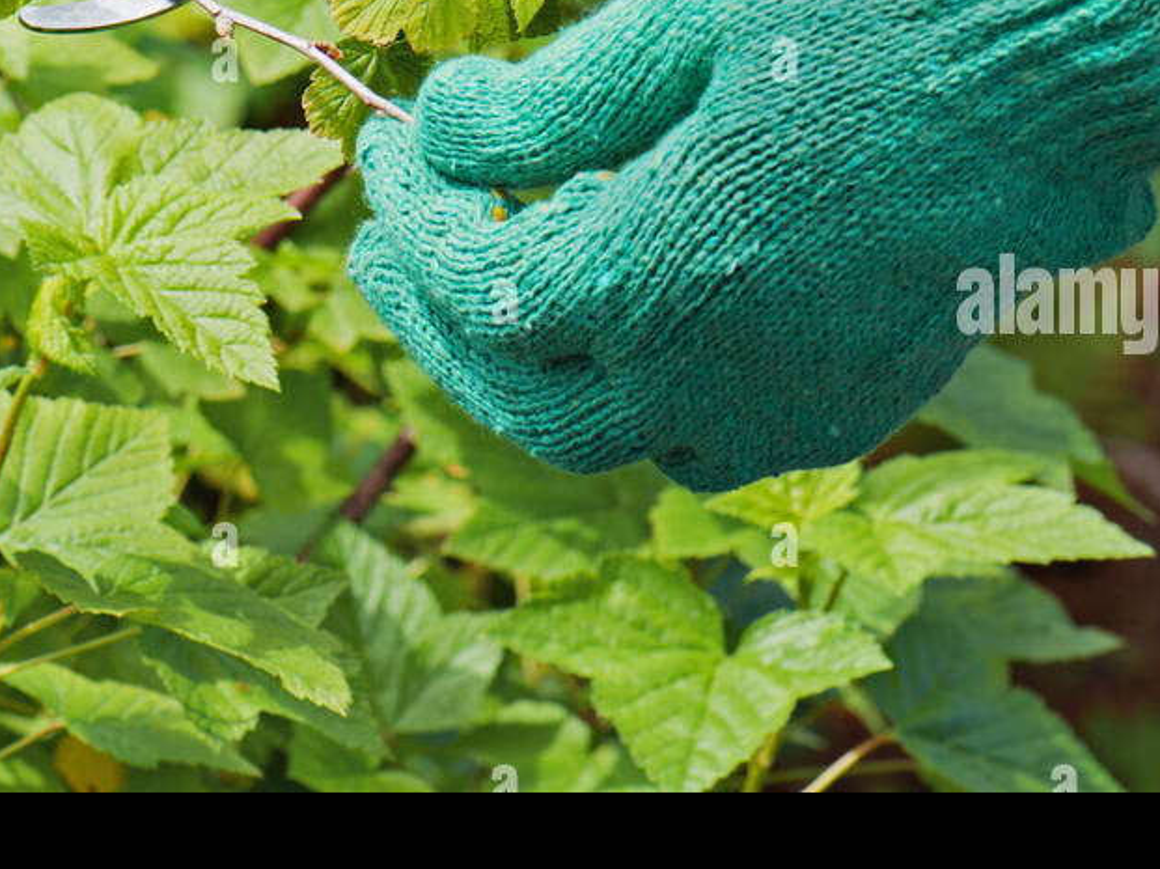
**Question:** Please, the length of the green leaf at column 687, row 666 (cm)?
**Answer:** 8.7 cm

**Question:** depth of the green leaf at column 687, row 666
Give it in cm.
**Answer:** 87.1 cm

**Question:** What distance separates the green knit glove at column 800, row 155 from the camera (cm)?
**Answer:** 76.5 cm

